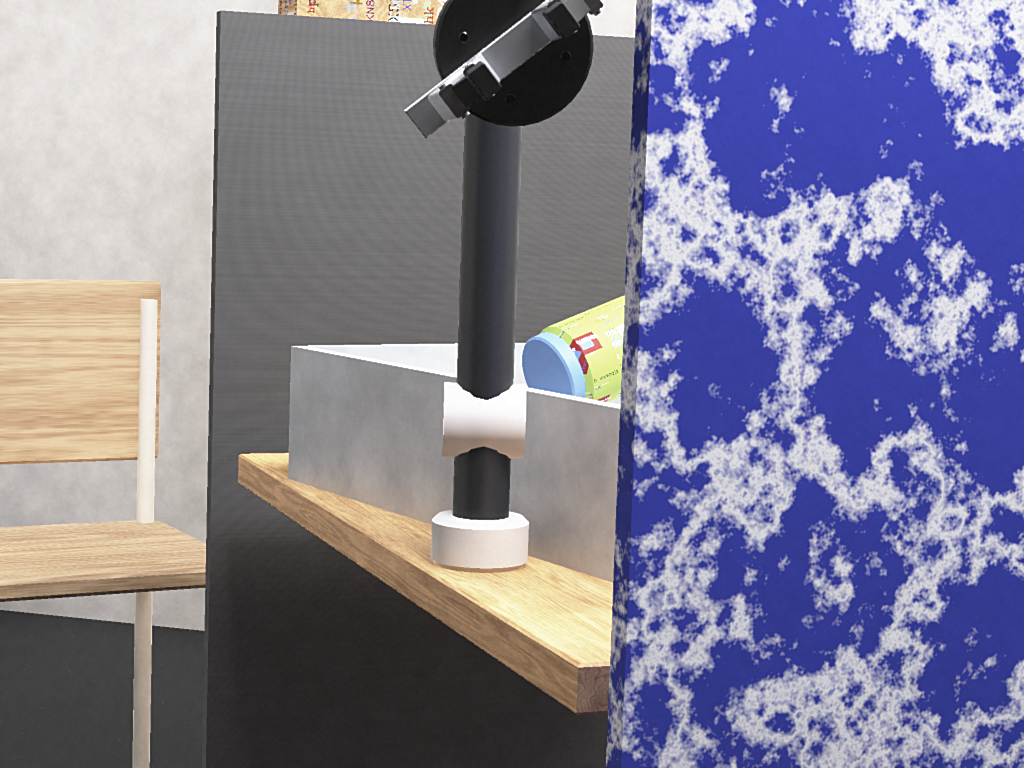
The range from the camera to pixel (150, 273) is 4408 millimetres.
Pixel (808, 335) sits 1035 millimetres from the camera.
Along the camera's viewing axis, pixel (726, 136) is 1007 millimetres out.
